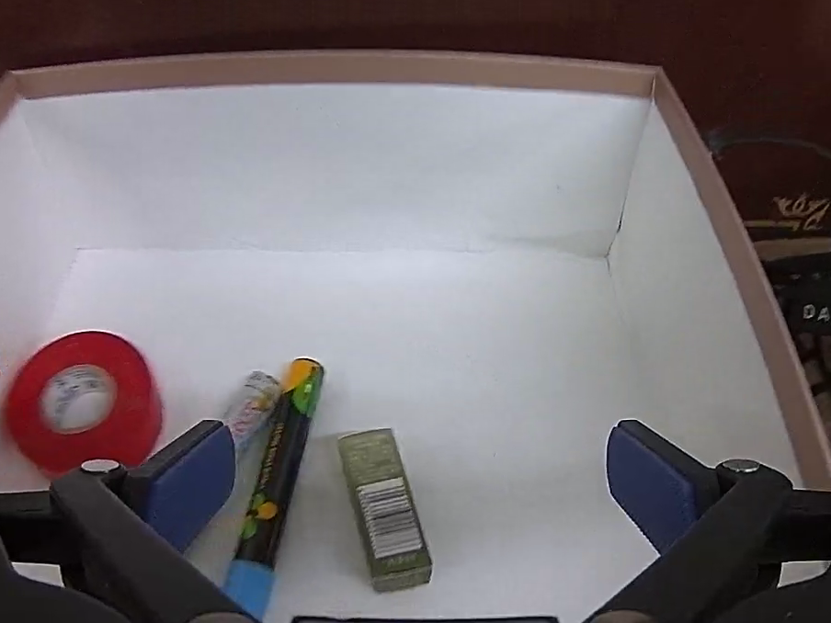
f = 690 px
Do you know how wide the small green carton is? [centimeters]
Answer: 2.2 centimeters
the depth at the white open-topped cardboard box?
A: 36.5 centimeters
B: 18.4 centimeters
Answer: A
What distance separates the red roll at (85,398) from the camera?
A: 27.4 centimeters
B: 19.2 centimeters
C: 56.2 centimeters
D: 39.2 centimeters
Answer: A
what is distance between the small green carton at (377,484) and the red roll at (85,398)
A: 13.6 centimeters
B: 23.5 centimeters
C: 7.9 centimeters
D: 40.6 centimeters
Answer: A
